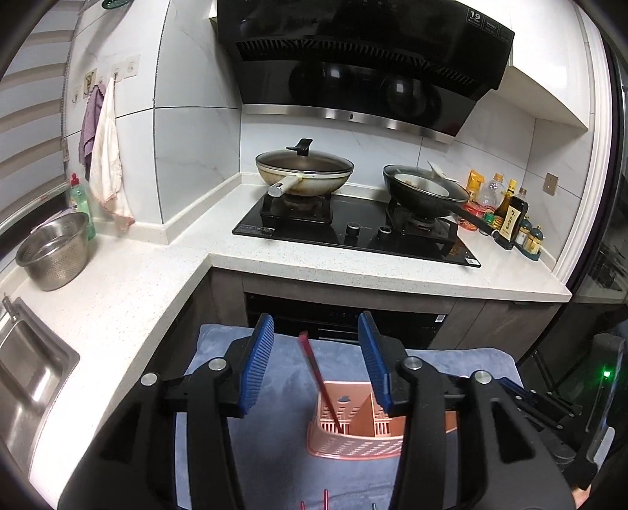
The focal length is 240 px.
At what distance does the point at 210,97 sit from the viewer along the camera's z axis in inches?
24.37

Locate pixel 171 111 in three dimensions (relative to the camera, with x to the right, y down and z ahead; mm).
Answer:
(-364, -366, 454)

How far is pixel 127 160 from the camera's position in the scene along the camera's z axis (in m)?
0.450

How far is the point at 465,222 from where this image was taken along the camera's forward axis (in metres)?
0.898

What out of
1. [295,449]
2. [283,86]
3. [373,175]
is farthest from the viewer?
[373,175]

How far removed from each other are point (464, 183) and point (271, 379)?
1.142 meters

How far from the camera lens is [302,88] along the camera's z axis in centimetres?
73.8

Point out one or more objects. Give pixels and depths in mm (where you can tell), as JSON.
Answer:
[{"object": "white counter", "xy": [353, 271], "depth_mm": 561}, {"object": "blue-grey mat", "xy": [283, 377], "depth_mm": 372}, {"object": "black hob", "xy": [353, 232], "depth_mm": 671}, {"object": "pink slotted utensil holder", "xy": [355, 436]}, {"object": "sink", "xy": [24, 377]}, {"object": "dark red chopstick", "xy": [319, 383]}]

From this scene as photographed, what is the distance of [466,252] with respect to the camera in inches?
27.31

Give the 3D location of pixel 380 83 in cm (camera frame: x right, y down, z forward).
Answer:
(23.3, -61.0, 67.8)

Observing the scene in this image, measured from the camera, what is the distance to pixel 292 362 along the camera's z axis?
399 millimetres

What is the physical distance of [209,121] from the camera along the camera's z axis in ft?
2.171

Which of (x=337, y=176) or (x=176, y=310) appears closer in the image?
(x=176, y=310)

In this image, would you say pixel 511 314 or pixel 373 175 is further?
pixel 373 175

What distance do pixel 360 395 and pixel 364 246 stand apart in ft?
1.521

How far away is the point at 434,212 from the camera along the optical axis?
27.68 inches

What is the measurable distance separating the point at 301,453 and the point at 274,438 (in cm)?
4.6

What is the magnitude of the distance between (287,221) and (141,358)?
0.555m
